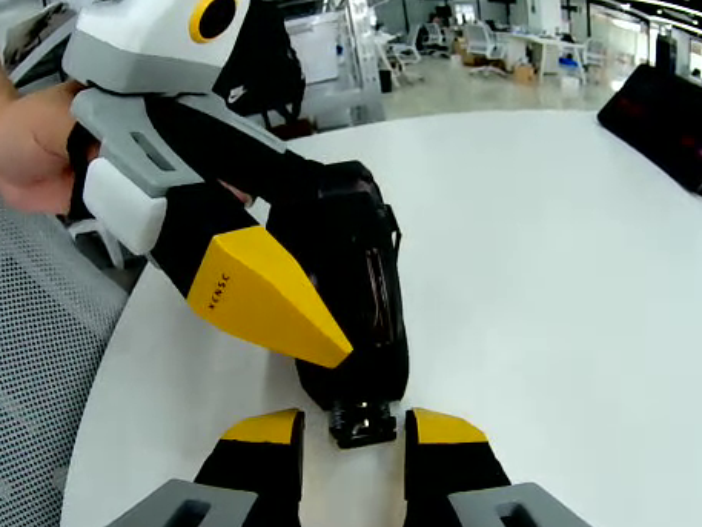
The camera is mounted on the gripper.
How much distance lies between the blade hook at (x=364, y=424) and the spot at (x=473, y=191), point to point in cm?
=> 21.4 centimeters
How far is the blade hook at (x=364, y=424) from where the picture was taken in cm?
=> 12.1 centimeters
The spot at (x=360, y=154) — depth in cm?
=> 35.6 centimeters
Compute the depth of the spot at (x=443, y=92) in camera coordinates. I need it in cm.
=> 301.9 centimeters
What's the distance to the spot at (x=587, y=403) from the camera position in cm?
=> 11.4 centimeters
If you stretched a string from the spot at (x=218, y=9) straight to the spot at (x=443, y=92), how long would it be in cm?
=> 354.4 centimeters
